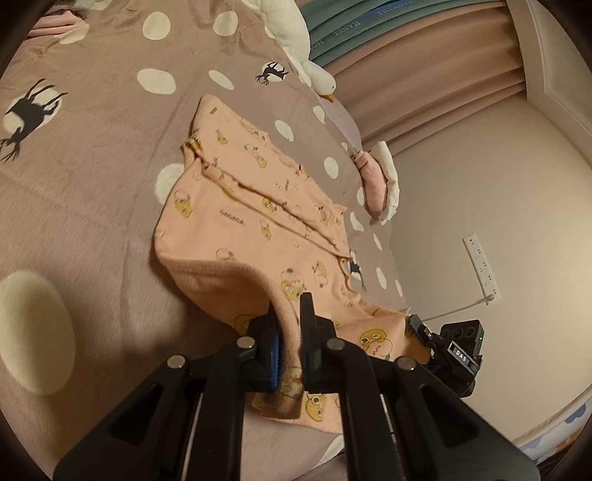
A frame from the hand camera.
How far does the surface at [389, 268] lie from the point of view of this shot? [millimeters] Maybe 768 mm.
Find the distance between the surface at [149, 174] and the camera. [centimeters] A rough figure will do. Approximately 16 cm.
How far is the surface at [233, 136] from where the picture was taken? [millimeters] The depth is 289 mm.
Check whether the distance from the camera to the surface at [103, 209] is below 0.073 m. no
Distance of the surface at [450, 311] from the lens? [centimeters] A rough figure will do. About 94 cm.
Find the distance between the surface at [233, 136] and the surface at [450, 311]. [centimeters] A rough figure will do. I get 121 cm.
